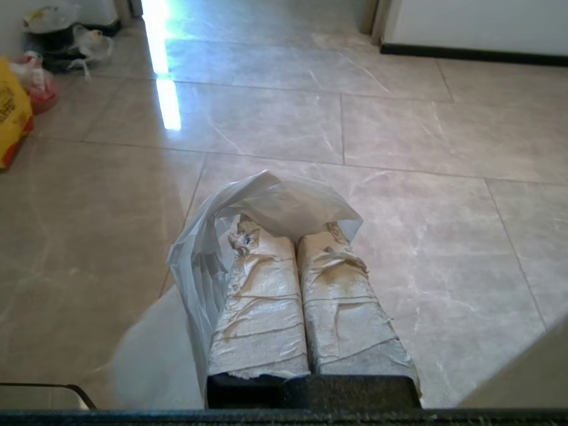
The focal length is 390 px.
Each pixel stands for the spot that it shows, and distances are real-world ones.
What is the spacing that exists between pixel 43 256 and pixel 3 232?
5.81 inches

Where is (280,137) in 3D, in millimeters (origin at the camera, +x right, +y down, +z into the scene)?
(-15, -243, 1254)

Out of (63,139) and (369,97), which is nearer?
(63,139)

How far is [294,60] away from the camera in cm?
162.7

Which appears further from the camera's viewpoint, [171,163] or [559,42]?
[559,42]

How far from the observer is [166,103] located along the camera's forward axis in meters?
1.35

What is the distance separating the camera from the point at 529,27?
1615 mm

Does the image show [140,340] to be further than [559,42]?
No

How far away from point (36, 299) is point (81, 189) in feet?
1.14

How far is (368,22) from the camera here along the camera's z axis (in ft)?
5.95

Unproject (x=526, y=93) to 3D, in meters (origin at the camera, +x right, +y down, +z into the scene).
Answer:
(0.925, -0.458, 1.544)

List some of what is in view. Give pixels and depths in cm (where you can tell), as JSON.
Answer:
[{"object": "trash bag", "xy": [229, 237]}, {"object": "hallway floor", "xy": [408, 148], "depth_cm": 126.1}]

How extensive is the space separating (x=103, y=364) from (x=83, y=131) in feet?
2.66

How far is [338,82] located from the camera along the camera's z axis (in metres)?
1.52

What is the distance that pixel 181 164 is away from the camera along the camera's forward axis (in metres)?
1.14

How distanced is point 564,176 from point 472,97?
453 millimetres

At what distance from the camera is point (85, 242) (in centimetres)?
91.5

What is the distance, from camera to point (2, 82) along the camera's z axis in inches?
40.98
